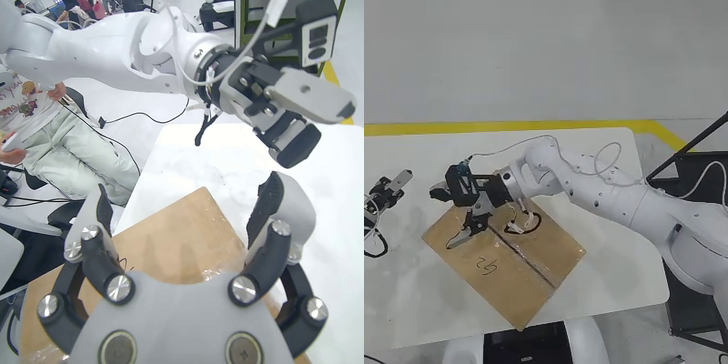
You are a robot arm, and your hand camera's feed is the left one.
Prompt: What distance is the cardboard box at x=180, y=234 from the camera at?
Response: 20.3 centimeters

Prompt: Is the camera closer to the point at x=171, y=55 than to the point at x=329, y=172? Return a boolean.
Response: true

Prompt: How far away does the point at x=281, y=125 sit from the point where this was shot?
Response: 17.7 centimeters

